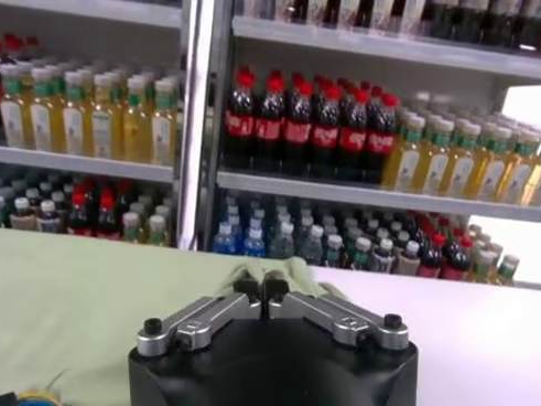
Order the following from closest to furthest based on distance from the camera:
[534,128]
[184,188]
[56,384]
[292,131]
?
[56,384] < [184,188] < [292,131] < [534,128]

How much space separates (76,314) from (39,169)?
1052mm

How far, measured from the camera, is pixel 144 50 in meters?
1.11

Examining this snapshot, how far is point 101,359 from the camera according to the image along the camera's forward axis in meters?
0.24

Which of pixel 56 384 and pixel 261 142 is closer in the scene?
pixel 56 384

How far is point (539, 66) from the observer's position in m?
0.87

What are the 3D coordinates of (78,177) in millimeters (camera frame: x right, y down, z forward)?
(-604, -82, 1102)

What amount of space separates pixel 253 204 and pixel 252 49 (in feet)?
1.56

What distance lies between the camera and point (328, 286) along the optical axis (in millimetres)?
361

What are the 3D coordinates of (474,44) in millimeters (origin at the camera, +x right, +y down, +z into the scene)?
(487, -378, 884)

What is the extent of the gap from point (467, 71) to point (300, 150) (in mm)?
707

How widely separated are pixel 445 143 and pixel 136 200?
864 mm

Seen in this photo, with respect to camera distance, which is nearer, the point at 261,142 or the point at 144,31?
the point at 261,142

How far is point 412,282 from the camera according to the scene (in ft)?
1.35

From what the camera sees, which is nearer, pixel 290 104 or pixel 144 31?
pixel 290 104

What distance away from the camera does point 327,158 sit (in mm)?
929

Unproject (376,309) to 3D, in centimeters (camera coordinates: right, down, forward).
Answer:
(10.1, 10.2, 35.2)

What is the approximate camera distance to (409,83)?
47.34 inches

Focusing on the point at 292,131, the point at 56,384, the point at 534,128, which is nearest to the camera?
the point at 56,384

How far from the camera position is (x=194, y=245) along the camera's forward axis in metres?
0.85

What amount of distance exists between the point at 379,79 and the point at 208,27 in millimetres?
685

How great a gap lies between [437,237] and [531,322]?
65.8cm

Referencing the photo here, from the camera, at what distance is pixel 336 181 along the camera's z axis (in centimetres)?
95.1
